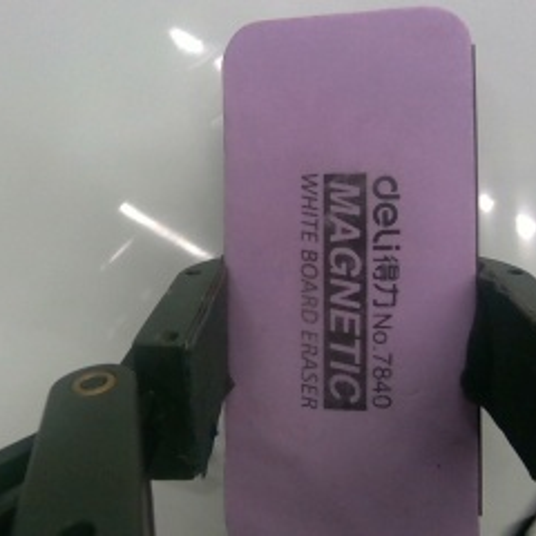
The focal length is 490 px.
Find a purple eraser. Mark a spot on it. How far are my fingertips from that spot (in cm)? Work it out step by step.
Where the fingertips would meet: at (343, 295), depth ≈ 11.2 cm
Purple eraser: at (349, 240), depth ≈ 9.7 cm
Forward = object depth - fingertip depth = 9.7 - 11.2 = -1.5 cm
Right of the fingertips ≈ 0.0 cm
Down from the fingertips ≈ -1.2 cm
Straight-line distance = √(forward² + right² + down²) = √((-1.5)² + 0.0² + (-1.2)²) = 1.9 cm
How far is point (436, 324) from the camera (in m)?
0.10
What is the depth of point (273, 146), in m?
0.10
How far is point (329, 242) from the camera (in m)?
0.10
